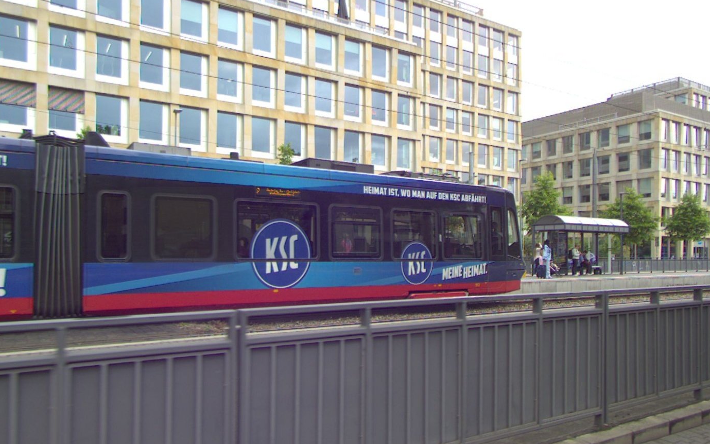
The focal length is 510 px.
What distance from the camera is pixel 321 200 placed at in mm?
11733

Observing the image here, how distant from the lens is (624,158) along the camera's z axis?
7921 cm

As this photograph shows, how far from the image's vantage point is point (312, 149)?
40.6m

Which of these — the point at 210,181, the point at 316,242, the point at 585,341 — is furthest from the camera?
the point at 316,242

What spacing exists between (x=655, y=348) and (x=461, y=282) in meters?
9.78

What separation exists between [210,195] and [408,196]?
202 inches

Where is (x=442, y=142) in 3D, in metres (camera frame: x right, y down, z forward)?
(10.55, -9.29, 63.55)

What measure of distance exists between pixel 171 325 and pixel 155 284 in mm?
857

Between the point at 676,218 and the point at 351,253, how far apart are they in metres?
58.3

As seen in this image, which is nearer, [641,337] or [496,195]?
[641,337]

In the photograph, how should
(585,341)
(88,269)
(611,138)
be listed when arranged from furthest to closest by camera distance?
(611,138), (88,269), (585,341)

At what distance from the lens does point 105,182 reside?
353 inches

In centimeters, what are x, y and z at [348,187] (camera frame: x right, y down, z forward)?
(-18, -78, 1210)

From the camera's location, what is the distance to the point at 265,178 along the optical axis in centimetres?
1088

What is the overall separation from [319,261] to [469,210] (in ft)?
16.5

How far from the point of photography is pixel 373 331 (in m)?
6.76

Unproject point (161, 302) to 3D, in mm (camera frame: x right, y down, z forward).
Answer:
(-3746, 1485, 9495)

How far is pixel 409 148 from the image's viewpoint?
46.6 m

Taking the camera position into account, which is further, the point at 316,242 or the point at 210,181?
the point at 316,242

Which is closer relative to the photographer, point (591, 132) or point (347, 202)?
point (347, 202)

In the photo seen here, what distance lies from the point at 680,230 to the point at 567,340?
6632cm

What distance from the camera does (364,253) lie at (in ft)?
46.9

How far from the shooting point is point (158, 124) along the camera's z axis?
34.1 m
